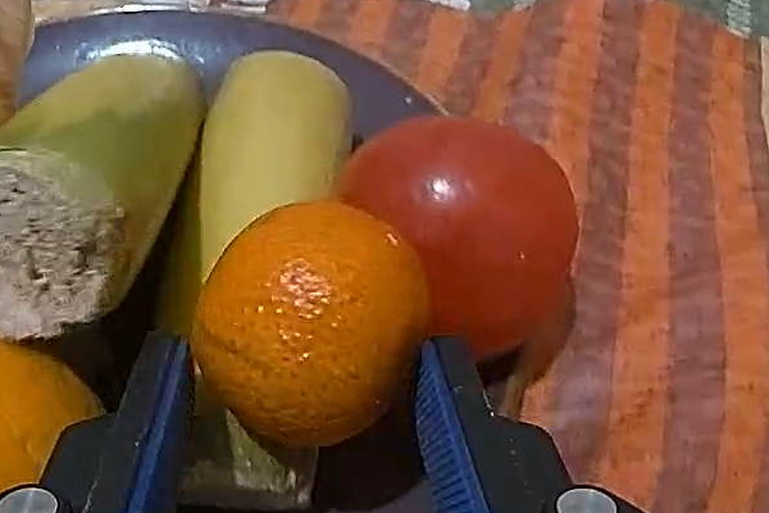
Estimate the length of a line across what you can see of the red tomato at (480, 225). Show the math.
Real span: about 4.6 cm
Opposite edges: (407, 121), (548, 321)
Span in the image = sqrt((548 - 407)^2 + (321 - 121)^2) = 245 px
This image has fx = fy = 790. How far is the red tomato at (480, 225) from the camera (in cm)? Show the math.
Depth = focal length * real span / span in the image = 790 * 4.6 / 245 = 14.8 cm
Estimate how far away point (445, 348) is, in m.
0.108
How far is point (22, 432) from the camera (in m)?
0.103
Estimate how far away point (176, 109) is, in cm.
17.0
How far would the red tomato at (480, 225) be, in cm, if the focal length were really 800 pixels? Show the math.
Depth = focal length * real span / span in the image = 800 * 4.6 / 245 = 15.0 cm
